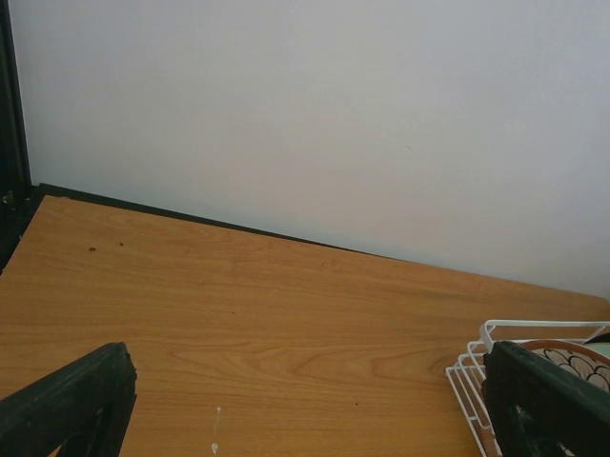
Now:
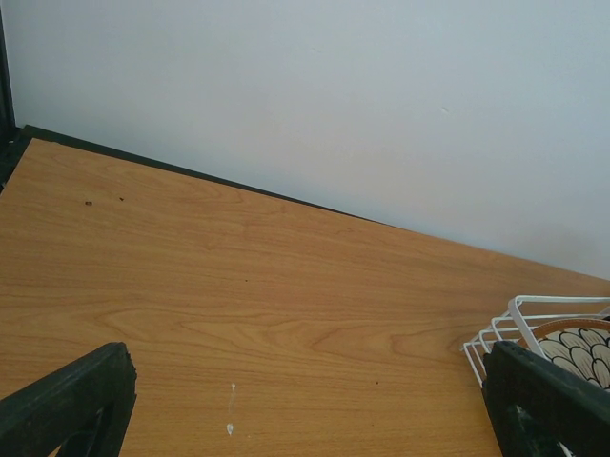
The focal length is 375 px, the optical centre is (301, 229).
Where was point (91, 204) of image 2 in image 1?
[94, 250]
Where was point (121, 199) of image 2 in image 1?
[121, 244]
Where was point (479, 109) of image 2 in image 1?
[441, 145]
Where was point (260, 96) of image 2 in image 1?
[241, 147]
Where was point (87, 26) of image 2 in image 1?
[90, 100]
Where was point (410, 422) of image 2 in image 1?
[389, 441]
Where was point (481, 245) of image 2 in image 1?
[467, 269]
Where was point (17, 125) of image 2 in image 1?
[33, 183]
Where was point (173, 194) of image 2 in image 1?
[168, 237]
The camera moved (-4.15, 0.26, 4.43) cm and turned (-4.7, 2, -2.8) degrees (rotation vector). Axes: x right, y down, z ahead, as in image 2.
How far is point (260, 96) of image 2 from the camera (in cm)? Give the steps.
Match in image 1: (241, 147)
Lens distortion: small
Corrected for the turn = (241, 147) rotated by (4.7, -2, 2.8) degrees = (231, 110)
Disparity in x = 231 - 260 = -29 px
Pixels from centre = 231 - 301 = -70 px
Depth = (focal length * move right - pixels from centre * move ahead) / disparity = (375 * (-4.15) - (-70) * 4.43) / (-29) = (-1556.25 - (-310.1)) / (-29) = -1246.15 / (-29) = 43.0 cm
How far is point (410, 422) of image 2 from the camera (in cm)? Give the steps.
Match in image 1: (389, 441)
Lens distortion: small
Corrected for the turn = (389, 441) rotated by (4.7, -2, 2.8) degrees = (363, 404)
Disparity in x = 363 - 410 = -47 px
Pixels from centre = 363 - 301 = 62 px
Depth = (focal length * move right - pixels from centre * move ahead) / disparity = (375 * (-4.15) - 62 * 4.43) / (-47) = (-1556.25 - 274.66) / (-47) = -1830.91 / (-47) = 39.0 cm
